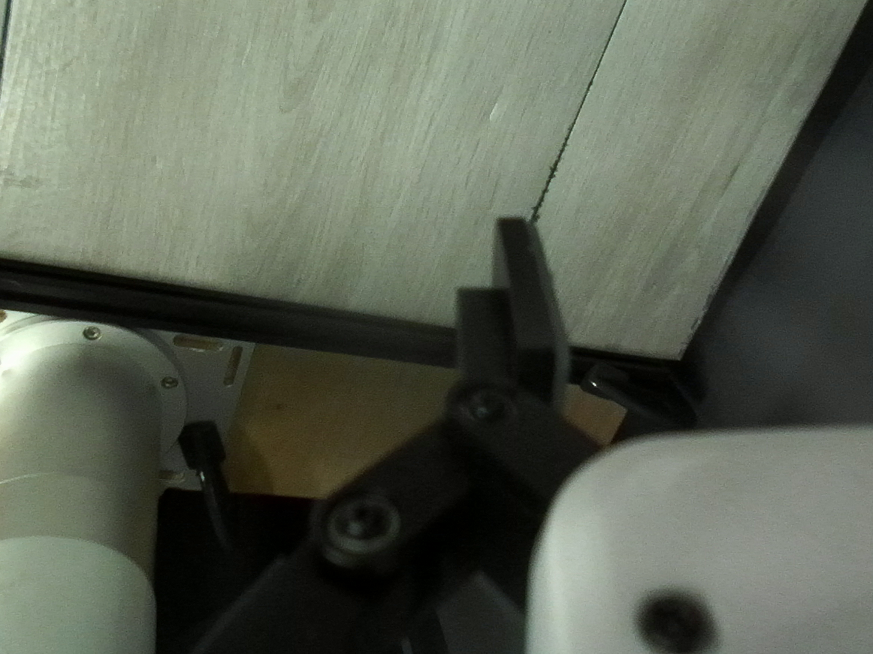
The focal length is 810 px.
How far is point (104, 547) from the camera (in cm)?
34.1
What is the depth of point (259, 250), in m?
0.465
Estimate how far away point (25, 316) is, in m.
0.459
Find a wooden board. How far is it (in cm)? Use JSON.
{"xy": [312, 22], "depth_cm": 41.3}
